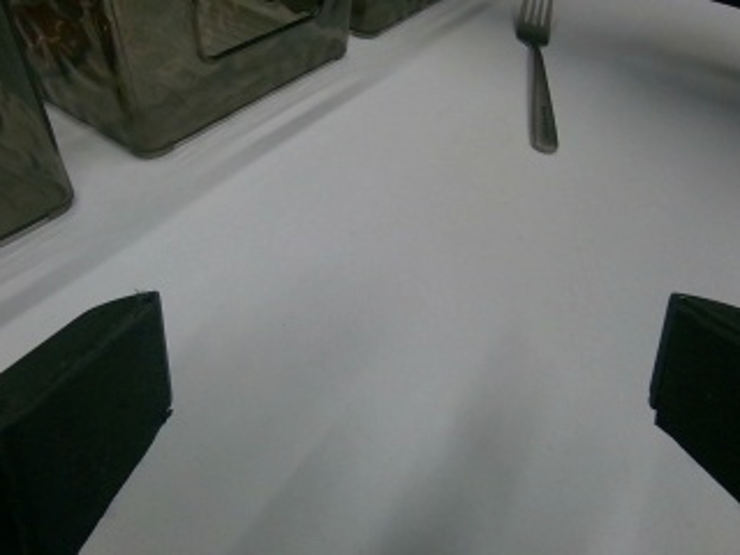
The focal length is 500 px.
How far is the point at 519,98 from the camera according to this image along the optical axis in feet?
0.952

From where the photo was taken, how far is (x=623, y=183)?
24.4 cm

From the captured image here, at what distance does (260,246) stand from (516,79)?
20.7 centimetres

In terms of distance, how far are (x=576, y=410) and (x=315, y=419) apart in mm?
82

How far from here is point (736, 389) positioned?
0.070m

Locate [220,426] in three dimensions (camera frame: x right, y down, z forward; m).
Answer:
(-0.042, 0.042, 0.140)

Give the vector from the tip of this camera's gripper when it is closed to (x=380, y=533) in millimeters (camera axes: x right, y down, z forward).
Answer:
(-6, 57, 13)

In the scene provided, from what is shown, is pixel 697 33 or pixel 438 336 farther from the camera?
pixel 697 33

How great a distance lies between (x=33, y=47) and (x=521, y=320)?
22.6cm

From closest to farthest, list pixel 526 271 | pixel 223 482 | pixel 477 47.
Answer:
pixel 223 482 < pixel 526 271 < pixel 477 47

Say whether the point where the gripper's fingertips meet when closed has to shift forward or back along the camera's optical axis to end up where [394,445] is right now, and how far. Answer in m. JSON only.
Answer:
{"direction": "forward", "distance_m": 0.029}

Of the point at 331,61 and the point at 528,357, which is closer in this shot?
the point at 528,357

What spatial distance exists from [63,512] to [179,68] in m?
0.183

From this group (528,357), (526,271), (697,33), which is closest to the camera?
(528,357)

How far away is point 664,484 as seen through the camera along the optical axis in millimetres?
144

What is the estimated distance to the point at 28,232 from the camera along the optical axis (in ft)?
0.586

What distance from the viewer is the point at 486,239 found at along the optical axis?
20.6cm

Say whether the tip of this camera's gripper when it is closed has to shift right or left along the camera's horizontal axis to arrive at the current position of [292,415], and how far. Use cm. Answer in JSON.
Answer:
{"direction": "left", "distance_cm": 3.1}

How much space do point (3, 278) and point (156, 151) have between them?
7.9 centimetres

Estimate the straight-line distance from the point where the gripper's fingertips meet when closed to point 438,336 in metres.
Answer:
0.060

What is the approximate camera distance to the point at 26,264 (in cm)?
16.9

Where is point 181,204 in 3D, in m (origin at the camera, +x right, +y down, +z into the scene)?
(-0.075, -0.029, 0.198)

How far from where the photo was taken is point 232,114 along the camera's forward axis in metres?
0.243

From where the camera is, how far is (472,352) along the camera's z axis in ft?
0.550

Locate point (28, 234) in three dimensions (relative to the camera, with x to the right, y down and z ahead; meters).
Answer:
(-0.123, -0.015, 0.178)

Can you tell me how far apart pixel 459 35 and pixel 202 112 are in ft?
0.656

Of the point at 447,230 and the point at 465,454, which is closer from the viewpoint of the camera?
the point at 465,454
